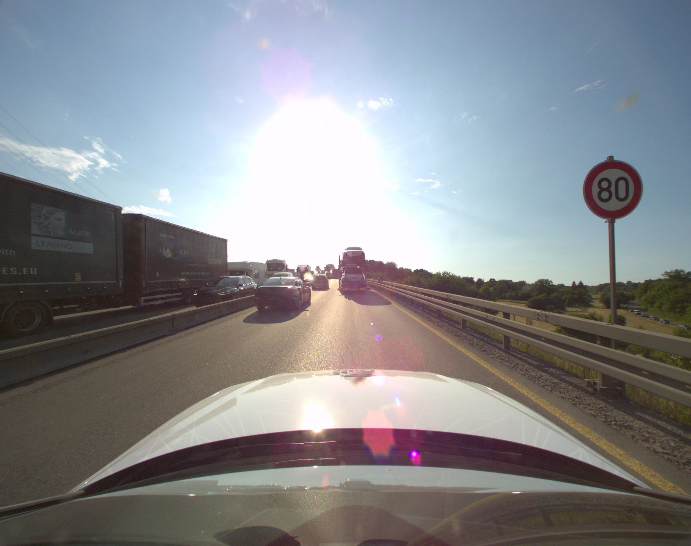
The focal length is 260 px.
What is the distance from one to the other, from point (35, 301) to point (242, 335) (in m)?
6.01

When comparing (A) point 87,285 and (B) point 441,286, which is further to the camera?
(B) point 441,286

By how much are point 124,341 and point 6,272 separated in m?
3.89

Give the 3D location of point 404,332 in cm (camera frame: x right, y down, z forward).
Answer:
(139, 154, 660)

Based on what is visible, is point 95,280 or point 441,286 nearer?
point 95,280

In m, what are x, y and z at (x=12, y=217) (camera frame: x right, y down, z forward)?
(-8.32, -1.31, 6.37)

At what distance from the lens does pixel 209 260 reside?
15635 millimetres

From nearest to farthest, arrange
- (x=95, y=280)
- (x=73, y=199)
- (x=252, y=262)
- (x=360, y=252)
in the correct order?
(x=73, y=199) → (x=95, y=280) → (x=360, y=252) → (x=252, y=262)

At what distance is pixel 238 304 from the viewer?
11313 mm

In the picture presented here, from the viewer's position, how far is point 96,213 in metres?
8.54

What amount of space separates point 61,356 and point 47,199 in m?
5.74

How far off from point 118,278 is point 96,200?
2668 mm

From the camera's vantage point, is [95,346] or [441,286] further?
[441,286]

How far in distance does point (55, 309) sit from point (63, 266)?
47.6 inches

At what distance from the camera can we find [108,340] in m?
5.12

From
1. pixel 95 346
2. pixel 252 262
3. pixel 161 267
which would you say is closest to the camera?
pixel 95 346

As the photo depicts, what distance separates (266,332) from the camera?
6.81m

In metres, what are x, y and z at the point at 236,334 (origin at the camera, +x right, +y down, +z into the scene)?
(-2.89, 1.59, 6.59)

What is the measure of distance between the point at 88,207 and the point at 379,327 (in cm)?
983

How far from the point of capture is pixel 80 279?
7.96 metres

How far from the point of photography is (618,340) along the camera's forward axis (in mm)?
59074

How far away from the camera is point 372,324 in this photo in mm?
7822

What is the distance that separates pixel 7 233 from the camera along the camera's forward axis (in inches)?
246
